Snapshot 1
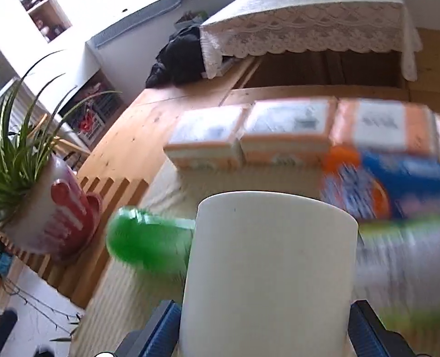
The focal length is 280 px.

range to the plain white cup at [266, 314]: 8 centimeters
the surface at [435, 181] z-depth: 18 centimeters
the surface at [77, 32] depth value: 217 centimeters
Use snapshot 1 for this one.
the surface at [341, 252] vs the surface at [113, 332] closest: The surface at [341, 252]
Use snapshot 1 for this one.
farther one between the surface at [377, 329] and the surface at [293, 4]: The surface at [293, 4]
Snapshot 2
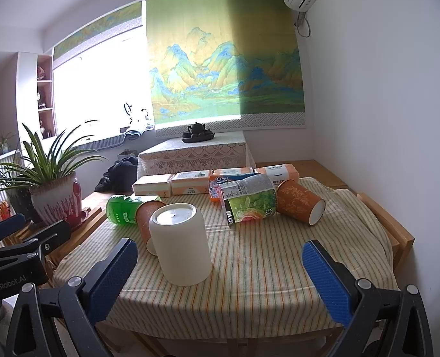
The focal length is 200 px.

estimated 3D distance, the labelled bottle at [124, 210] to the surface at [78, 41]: 261 centimeters
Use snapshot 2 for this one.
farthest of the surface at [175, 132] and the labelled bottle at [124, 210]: The surface at [175, 132]
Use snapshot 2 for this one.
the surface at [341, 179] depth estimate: 129 centimeters
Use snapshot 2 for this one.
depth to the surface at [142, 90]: 199 centimeters
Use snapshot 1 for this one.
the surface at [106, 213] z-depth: 48 centimeters
